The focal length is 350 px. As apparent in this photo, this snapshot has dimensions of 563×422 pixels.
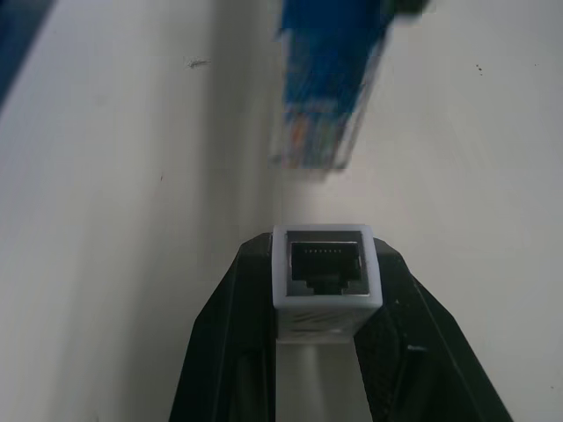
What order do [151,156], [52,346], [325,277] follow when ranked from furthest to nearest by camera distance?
[151,156]
[52,346]
[325,277]

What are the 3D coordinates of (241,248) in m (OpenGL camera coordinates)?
(-0.009, -0.009, -0.082)

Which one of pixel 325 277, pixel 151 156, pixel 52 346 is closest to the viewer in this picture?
pixel 325 277

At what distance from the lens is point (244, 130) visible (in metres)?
0.12

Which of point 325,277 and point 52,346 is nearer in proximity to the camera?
point 325,277

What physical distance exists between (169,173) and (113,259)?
33 millimetres

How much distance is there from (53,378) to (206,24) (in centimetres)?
13.7

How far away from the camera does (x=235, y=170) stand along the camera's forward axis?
0.385 feet

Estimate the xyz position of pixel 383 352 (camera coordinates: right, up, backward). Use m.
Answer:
(0.019, -0.027, -0.066)

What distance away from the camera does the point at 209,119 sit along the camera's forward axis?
0.13 meters

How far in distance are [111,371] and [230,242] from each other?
0.155 feet

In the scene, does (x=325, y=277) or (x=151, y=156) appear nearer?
(x=325, y=277)

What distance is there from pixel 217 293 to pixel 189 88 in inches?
3.63

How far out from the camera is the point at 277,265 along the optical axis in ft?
0.24

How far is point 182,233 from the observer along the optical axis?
108 mm

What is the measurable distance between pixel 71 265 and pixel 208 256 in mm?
41

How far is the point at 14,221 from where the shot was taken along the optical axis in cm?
10.7

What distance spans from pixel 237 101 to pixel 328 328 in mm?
89

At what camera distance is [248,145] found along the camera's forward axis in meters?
0.12

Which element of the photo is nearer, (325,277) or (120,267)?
(325,277)

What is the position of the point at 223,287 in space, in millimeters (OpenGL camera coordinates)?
(-12, -15, -70)

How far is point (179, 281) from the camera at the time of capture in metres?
0.10

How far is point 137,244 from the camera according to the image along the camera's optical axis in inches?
4.16
